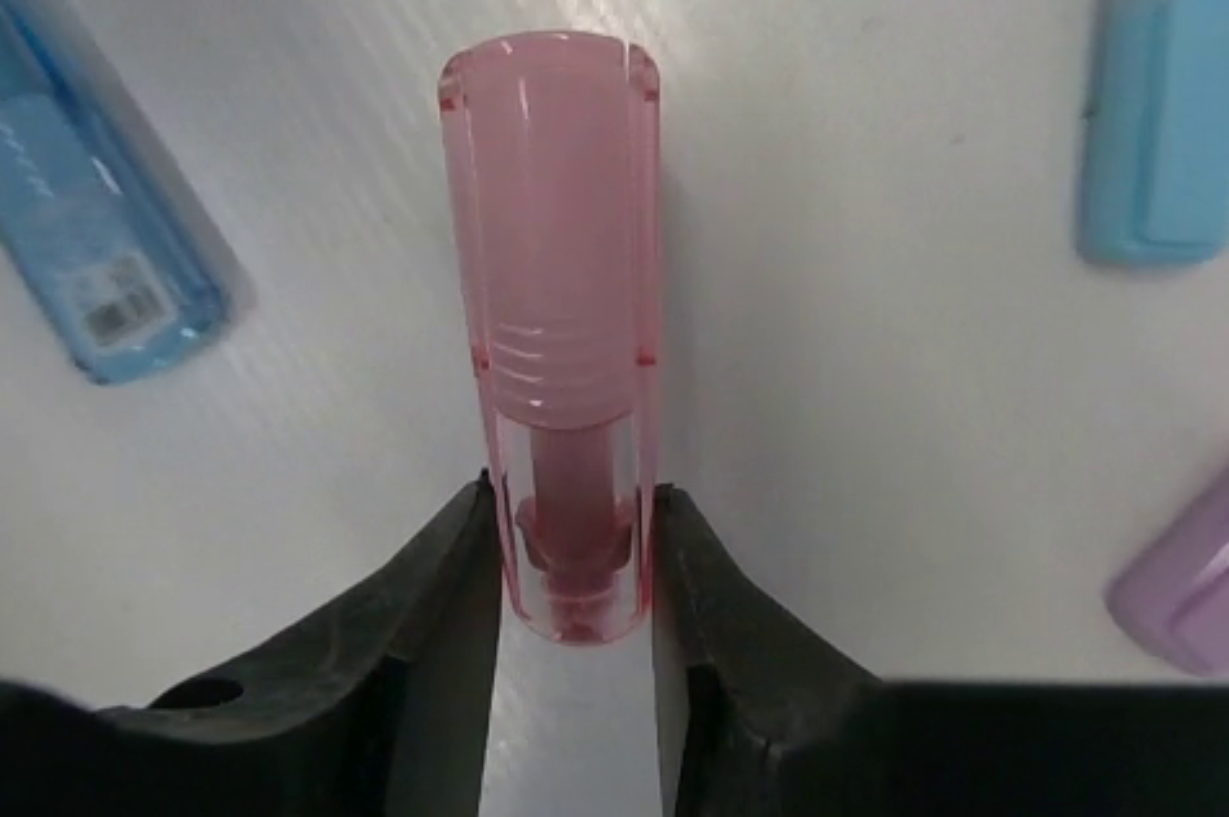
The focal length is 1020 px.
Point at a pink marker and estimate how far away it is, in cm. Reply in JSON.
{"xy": [549, 115], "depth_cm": 11.5}
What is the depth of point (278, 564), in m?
0.192
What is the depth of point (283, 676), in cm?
7.9
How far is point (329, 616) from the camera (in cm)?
9.4
